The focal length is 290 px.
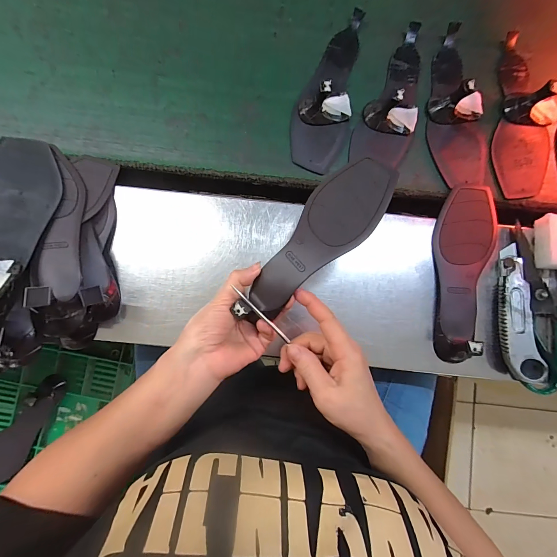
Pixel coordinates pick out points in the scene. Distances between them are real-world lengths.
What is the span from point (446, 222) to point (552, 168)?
0.612 feet

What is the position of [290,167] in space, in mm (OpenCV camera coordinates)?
(16, -152, 395)

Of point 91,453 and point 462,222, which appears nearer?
point 91,453

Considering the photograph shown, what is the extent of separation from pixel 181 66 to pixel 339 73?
0.724 feet

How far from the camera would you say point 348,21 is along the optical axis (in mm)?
411

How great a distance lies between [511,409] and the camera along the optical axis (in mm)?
1164

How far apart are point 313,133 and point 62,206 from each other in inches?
12.91

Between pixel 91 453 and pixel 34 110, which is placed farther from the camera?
pixel 34 110

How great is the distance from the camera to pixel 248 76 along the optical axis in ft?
1.329

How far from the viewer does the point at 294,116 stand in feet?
1.310

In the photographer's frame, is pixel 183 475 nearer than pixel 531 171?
Yes

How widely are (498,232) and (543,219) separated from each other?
0.159 ft

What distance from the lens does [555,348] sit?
0.359 metres

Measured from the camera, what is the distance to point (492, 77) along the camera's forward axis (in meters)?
0.418

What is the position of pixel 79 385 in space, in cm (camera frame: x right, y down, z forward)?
(-39.1, 20.9, 56.4)

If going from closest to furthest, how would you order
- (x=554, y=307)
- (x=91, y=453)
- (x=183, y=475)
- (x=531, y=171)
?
(x=183, y=475), (x=91, y=453), (x=554, y=307), (x=531, y=171)

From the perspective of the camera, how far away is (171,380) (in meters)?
0.261

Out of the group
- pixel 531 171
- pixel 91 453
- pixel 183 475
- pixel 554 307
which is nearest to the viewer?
pixel 183 475

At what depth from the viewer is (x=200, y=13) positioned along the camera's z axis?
15.97 inches

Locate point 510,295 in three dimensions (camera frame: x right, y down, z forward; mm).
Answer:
(283, 21, 351)

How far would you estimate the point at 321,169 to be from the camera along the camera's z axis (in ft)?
1.282

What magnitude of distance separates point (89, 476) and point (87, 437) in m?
0.031

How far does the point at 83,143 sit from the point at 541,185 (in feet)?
2.086
